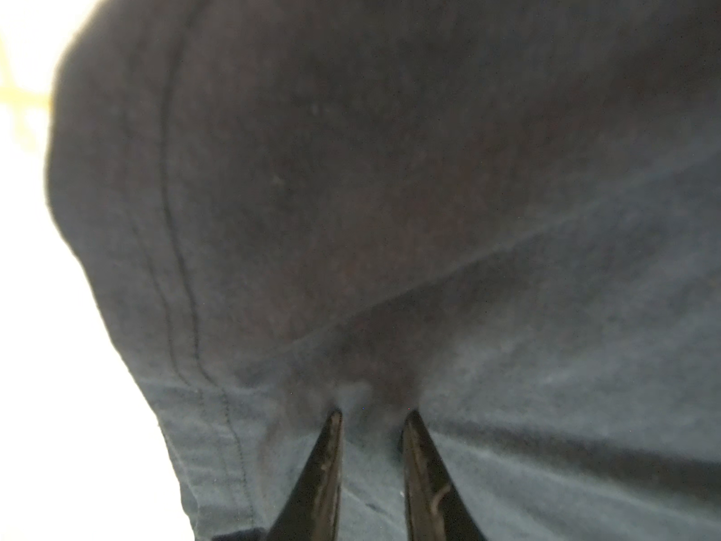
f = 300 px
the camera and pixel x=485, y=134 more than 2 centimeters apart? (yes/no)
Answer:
yes
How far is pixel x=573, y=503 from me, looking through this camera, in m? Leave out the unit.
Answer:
0.097
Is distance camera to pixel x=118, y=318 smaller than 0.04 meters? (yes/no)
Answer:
no
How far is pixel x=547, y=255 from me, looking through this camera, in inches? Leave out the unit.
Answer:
2.5
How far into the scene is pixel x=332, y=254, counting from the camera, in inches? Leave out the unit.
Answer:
3.0
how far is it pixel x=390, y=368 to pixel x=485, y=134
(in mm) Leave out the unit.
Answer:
61
